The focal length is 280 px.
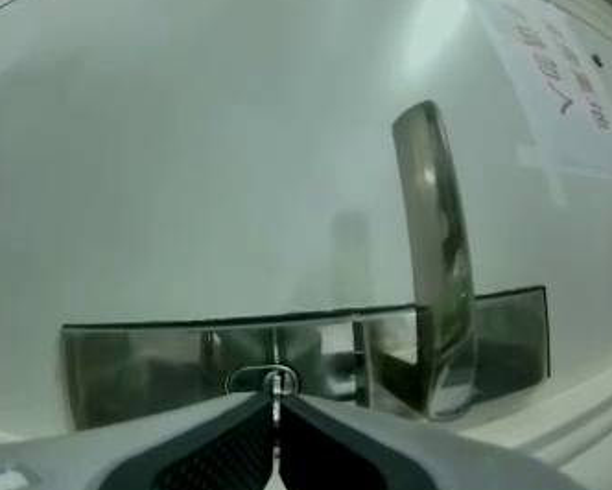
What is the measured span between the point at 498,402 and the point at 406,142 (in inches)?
6.69

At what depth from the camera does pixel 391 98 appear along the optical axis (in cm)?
18.9

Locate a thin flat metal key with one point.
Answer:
[279, 406]

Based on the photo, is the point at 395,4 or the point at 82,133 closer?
the point at 82,133

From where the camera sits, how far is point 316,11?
0.662 ft

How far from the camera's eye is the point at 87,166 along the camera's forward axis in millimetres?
154

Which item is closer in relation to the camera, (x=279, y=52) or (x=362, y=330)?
(x=362, y=330)

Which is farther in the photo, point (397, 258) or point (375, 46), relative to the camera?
point (375, 46)

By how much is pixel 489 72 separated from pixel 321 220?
8.69 inches

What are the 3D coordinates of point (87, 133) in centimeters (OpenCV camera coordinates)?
(-15.8, -8.3, 15.9)

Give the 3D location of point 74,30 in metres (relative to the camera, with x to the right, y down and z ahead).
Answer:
(-0.221, -0.215, 0.177)

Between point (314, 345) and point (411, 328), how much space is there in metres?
0.057

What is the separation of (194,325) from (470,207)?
19.3cm

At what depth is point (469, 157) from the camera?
186mm

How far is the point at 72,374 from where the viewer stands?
0.122 m

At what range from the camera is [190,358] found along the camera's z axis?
0.437 feet

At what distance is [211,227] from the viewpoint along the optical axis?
15.6 cm

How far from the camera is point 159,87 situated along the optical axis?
17.2 cm
